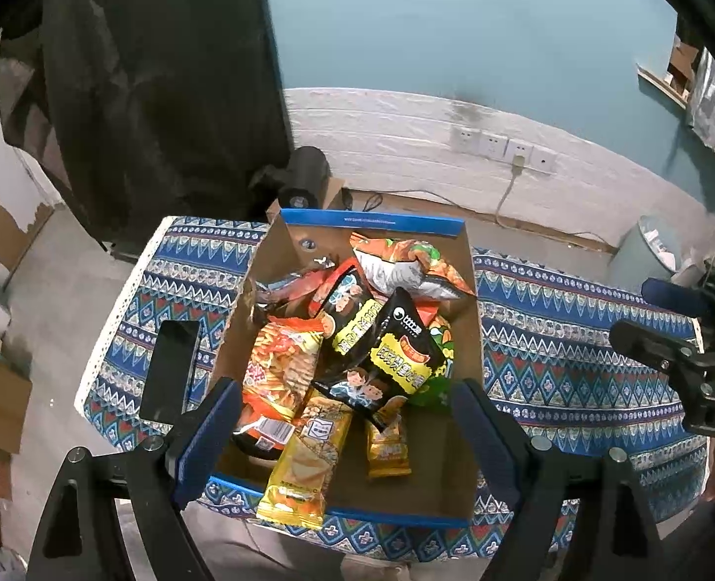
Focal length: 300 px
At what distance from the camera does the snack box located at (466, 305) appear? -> 291 millimetres
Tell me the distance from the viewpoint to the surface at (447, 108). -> 707 millimetres
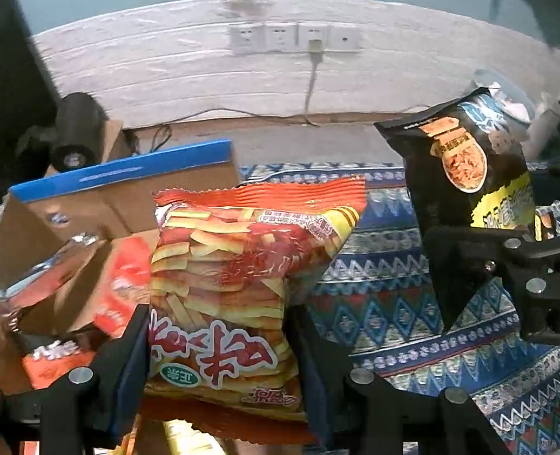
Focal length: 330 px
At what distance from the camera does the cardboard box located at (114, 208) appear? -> 299 millimetres
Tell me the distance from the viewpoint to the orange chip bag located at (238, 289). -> 92 millimetres
